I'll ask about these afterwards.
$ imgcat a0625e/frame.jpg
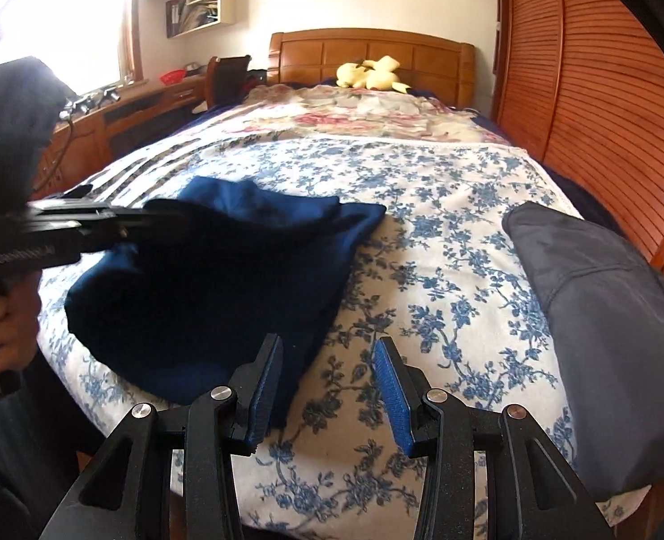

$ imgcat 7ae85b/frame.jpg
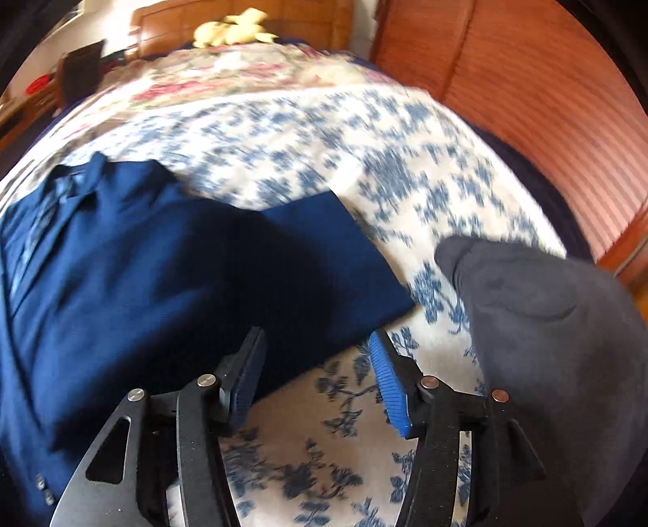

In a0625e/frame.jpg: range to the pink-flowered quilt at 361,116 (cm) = 107.3
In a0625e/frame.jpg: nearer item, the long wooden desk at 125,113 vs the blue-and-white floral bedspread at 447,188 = blue-and-white floral bedspread
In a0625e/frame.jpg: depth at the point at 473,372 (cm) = 19.6
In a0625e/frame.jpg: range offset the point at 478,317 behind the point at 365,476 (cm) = 11.0
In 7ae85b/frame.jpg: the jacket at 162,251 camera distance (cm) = 11.8
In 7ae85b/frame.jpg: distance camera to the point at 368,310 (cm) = 16.4
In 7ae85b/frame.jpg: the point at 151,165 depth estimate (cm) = 21.4
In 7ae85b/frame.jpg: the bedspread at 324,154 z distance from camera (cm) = 27.7
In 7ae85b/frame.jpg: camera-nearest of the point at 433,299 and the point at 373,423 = point at 373,423
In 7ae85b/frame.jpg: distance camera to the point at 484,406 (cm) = 6.0
